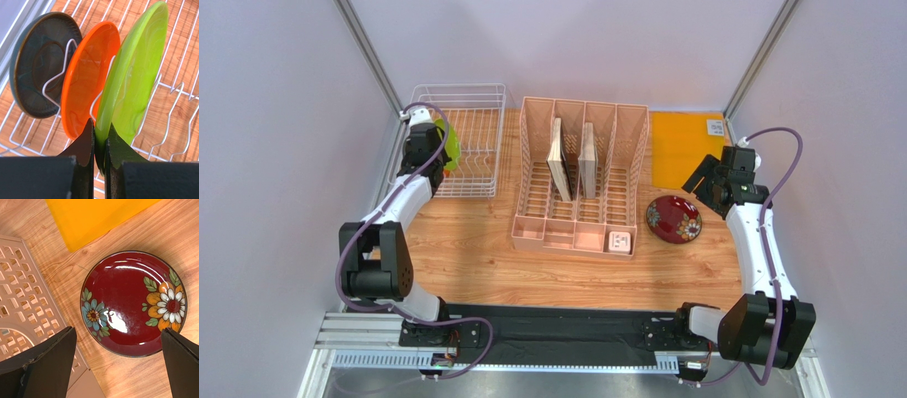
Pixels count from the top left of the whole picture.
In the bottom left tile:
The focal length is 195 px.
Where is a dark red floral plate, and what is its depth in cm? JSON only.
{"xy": [127, 299], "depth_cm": 29.4}
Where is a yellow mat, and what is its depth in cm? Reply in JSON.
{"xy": [95, 217], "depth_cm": 29.4}
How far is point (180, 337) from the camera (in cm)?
11.4
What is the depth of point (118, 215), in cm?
28.5
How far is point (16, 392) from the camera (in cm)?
6.5
